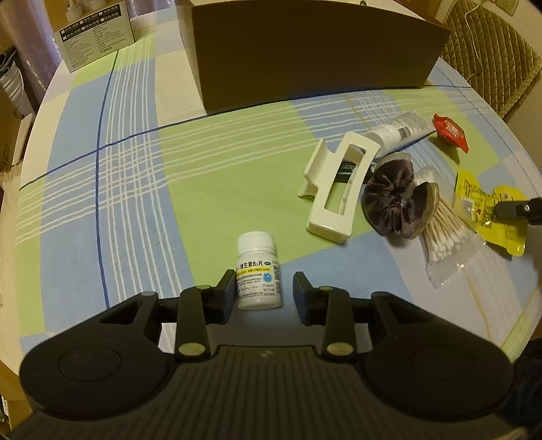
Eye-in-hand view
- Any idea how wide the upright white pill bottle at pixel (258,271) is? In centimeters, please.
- 2.7 centimeters
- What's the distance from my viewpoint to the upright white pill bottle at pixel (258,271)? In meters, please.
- 0.145 meters
